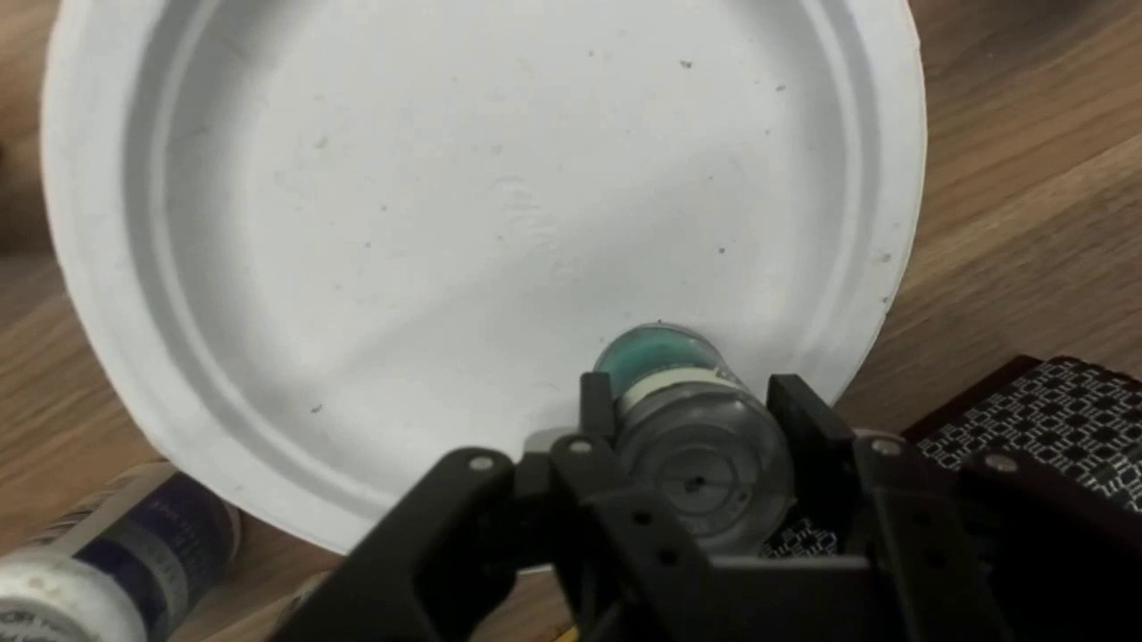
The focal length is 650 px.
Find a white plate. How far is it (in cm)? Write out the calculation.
Location: (394, 193)
Edges: (65, 275), (900, 275)
Size in the image = 900 - 65 = 835 px
Actual size ≈ 22.8 cm
Depth = focal length * actual size / size in the image = 650 * 22.8 / 835 = 17.7 cm
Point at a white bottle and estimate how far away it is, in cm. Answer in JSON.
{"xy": [104, 580], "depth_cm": 16.3}
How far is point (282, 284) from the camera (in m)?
0.195
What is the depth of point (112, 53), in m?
0.158
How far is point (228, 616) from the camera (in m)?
0.230
